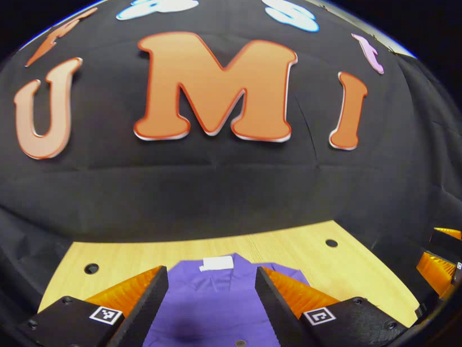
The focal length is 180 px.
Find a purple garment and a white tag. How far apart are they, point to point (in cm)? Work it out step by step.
Purple garment: at (210, 315), depth ~ 35.8 cm
White tag: at (218, 263), depth ~ 53.7 cm
Gap across the image ~ 9.8 cm
Depth gap = 53.7 - 35.8 = 17.9 cm
Distance = sqrt(gap across the image**2 + depth gap**2) = sqrt(9.8**2 + 17.9**2) = 20.4 cm
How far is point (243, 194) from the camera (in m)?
0.53
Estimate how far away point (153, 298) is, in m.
0.11
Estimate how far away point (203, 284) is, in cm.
46.0
